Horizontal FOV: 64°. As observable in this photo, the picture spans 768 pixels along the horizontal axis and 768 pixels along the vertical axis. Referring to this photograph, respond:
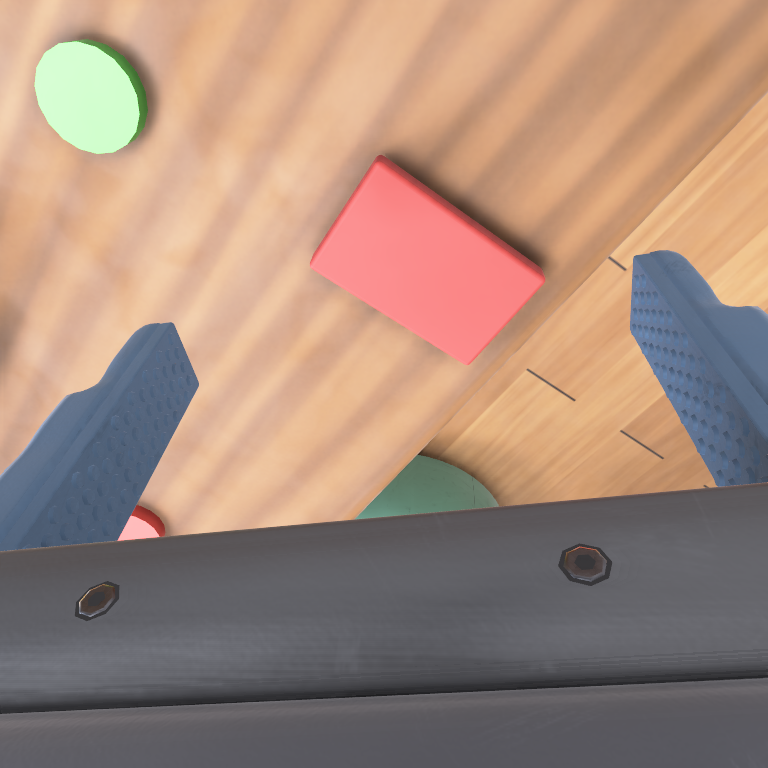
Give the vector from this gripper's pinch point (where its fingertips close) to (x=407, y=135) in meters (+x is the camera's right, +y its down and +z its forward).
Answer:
(0.005, -0.075, 0.070)

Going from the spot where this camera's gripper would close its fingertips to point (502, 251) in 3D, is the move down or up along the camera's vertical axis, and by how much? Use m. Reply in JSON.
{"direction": "up", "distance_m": 0.036}

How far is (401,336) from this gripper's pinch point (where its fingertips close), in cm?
11.7

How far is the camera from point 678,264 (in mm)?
129

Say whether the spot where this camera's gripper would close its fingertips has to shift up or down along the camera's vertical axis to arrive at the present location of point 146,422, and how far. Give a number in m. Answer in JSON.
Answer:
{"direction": "down", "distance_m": 0.023}

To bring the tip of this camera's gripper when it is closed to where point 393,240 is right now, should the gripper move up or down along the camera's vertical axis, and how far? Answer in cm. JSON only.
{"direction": "up", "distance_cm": 4.0}

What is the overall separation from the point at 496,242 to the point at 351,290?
59mm

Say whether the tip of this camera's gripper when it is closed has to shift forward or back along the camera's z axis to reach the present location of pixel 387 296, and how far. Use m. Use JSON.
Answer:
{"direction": "forward", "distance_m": 0.093}

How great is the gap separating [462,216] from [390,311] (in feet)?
0.154

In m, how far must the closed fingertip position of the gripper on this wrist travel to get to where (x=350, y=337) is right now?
0.120

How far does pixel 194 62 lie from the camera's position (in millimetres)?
212

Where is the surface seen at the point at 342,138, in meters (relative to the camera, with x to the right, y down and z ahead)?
(-0.015, -0.090, 0.224)

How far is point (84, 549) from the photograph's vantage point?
0.072 m

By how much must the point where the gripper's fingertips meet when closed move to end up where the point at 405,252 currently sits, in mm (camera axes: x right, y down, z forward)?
(5, -36, 82)

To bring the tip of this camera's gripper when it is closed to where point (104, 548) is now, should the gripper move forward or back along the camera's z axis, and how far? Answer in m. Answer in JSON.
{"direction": "back", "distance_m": 0.080}

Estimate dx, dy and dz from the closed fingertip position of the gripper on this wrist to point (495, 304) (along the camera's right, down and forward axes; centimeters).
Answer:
(4.1, -1.7, 9.3)

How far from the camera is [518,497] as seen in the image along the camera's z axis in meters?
1.411

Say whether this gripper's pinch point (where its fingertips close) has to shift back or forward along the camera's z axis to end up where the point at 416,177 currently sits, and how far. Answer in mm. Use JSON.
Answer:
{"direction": "forward", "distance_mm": 78}

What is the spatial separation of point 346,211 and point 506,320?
7.7 centimetres

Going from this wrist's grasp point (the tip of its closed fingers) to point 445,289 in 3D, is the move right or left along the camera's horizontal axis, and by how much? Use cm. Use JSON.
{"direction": "right", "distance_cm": 2.1}
